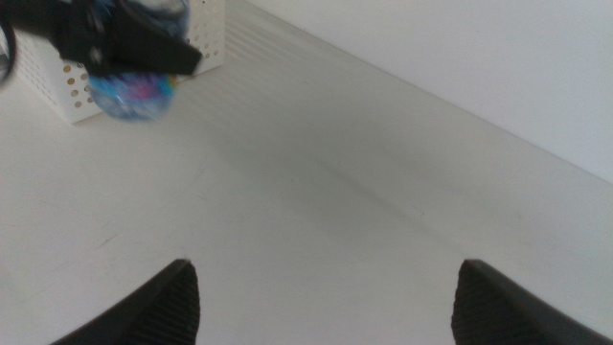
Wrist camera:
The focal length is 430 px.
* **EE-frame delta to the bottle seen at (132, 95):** Left by 13 centimeters; up by 2 centimeters; forward by 20 centimeters
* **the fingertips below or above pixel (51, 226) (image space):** Below
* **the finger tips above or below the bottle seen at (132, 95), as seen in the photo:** Below
